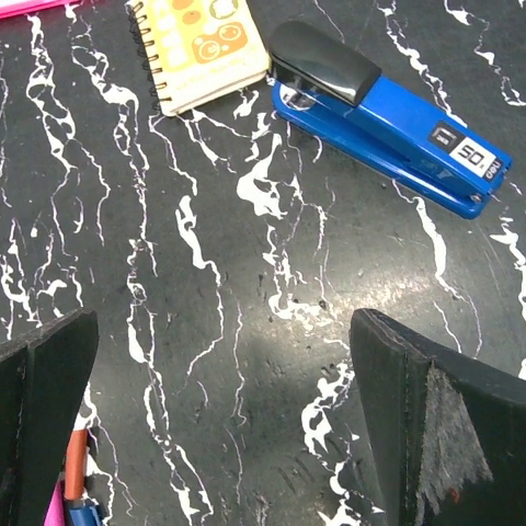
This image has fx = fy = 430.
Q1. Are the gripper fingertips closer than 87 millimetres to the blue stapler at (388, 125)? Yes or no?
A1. no

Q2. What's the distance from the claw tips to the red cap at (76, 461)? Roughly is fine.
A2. 188 millimetres

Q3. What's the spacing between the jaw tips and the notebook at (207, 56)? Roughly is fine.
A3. 223 millimetres

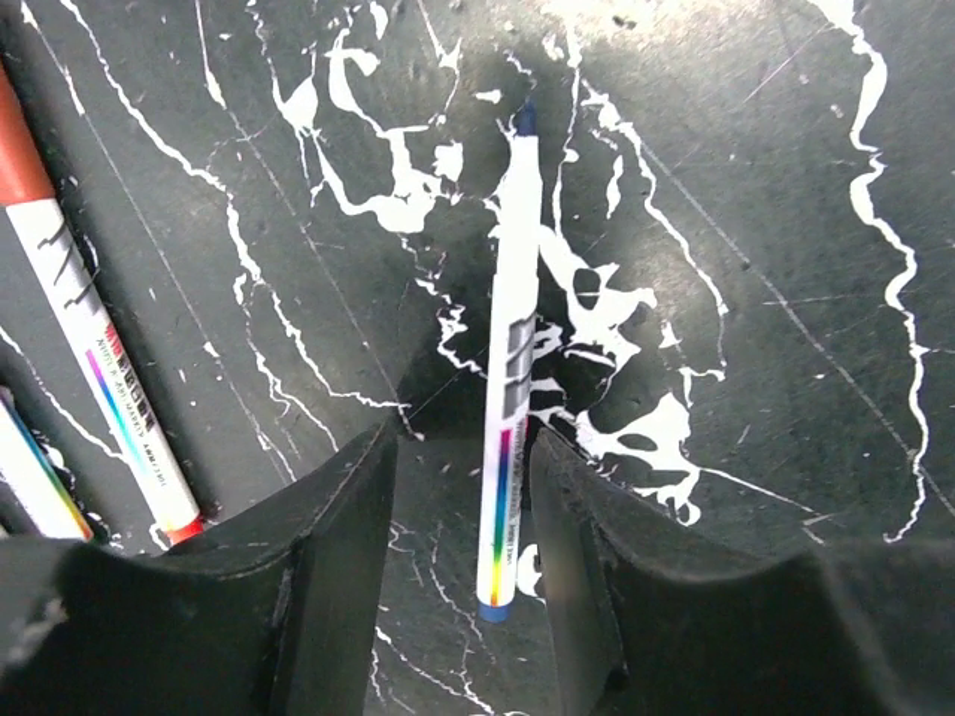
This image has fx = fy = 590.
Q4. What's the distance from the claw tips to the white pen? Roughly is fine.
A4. 22 millimetres

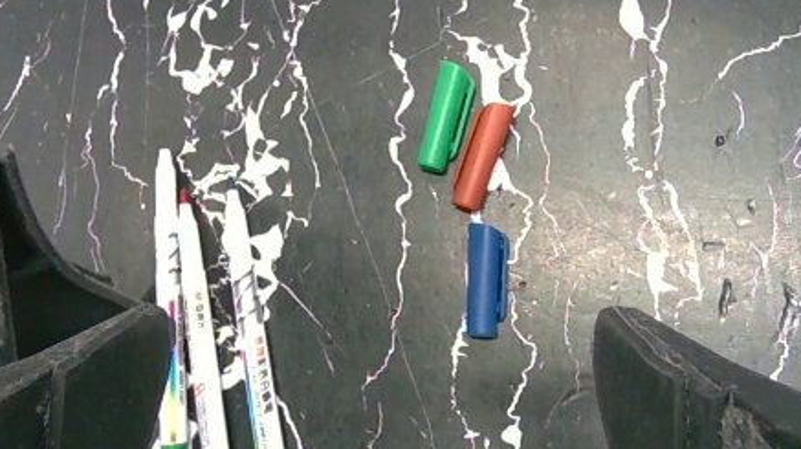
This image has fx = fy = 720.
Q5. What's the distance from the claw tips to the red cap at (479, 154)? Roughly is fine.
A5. 132 millimetres

